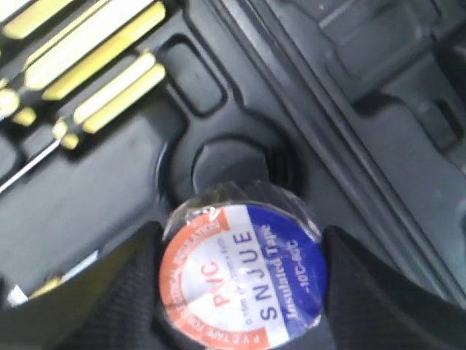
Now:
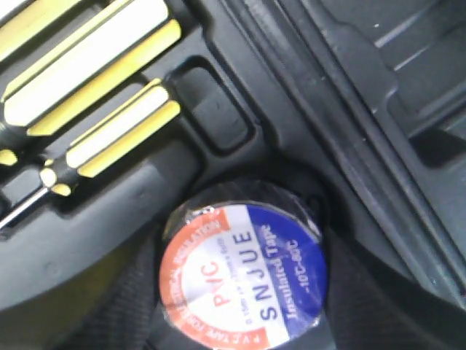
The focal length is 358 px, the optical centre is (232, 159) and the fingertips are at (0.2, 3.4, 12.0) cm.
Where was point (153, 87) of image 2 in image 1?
[143, 55]
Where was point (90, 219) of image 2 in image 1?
[93, 165]
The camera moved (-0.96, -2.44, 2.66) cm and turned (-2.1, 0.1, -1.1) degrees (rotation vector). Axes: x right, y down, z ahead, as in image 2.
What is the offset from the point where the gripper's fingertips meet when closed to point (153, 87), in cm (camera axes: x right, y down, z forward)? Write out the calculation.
Match in image 1: (143, 55)
Lens distortion: small
Corrected for the turn = (143, 55) rotated by (2.1, -0.1, 1.1) degrees = (143, 39)
Parallax in y = 39 - 87 = -48 px
Pixels from centre = 39 - 159 = -120 px
Depth = (focal length * move down - pixels from centre * move ahead) / parallax = (358 * (-2.44) - (-120) * 2.66) / (-48) = (-873.52 - (-319.2)) / (-48) = -554.32 / (-48) = 11.5 cm
Right of the camera = (x - centre x) * depth / focal length = (153 - 232) * 11.5 / 358 = -2.5 cm
Down from the camera = (y - centre y) * depth / focal length = (87 - 159) * 11.5 / 358 = -2.3 cm
From the fingertips = (right, down, depth) - fingertips = (-2.5, -2.3, 11.5) - (0.2, 3.4, 12.0) = (-2.7, -5.7, -0.5) cm
Between the fingers? no
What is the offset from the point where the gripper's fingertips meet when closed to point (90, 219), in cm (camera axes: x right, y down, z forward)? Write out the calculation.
Match in image 1: (93, 165)
Lens distortion: small
Corrected for the turn = (93, 165) rotated by (2.1, -0.1, 1.1) degrees = (92, 149)
Parallax in y = 149 - 219 = -70 px
Pixels from centre = 149 - 159 = -10 px
Depth = (focal length * move down - pixels from centre * move ahead) / parallax = (358 * (-2.44) - (-10) * 2.66) / (-70) = (-873.52 - (-26.6)) / (-70) = -846.92 / (-70) = 12.1 cm
Right of the camera = (x - centre x) * depth / focal length = (90 - 232) * 12.1 / 358 = -4.8 cm
Down from the camera = (y - centre y) * depth / focal length = (219 - 159) * 12.1 / 358 = 2.0 cm
From the fingertips = (right, down, depth) - fingertips = (-4.8, 2.0, 12.1) - (0.2, 3.4, 12.0) = (-5.0, -1.4, 0.1) cm
Between the fingers? maybe
